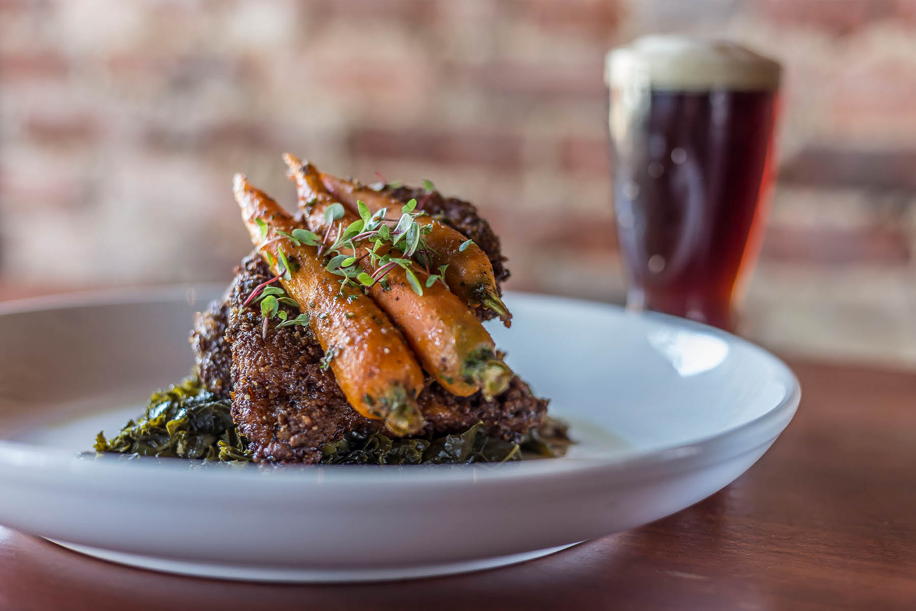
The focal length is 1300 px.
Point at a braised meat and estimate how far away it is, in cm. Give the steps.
Location: (309, 389)
Endpoints: (197, 353), (521, 436)
Apparent size = √((521 − 197)² + (436 − 353)²) = 334 px
Actual size ≈ 10.9 cm
Depth = focal length × actual size ÷ apparent size = 1300 × 10.9 ÷ 334 = 42.4 cm
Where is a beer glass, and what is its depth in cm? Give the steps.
Location: (690, 171)
Endpoints: (690, 38), (690, 316)
Apparent size = 316 − 38 = 278 px
Actual size ≈ 12.8 cm
Depth = focal length × actual size ÷ apparent size = 1300 × 12.8 ÷ 278 = 59.9 cm
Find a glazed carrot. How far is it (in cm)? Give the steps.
Location: (339, 319)
Endpoints: (234, 178), (419, 427)
Apparent size = √((419 − 234)² + (427 − 178)²) = 310 px
Actual size ≈ 9.6 cm
Depth = focal length × actual size ÷ apparent size = 1300 × 9.6 ÷ 310 = 40.3 cm
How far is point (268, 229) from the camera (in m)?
0.45
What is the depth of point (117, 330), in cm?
55.2
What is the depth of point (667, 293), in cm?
62.2
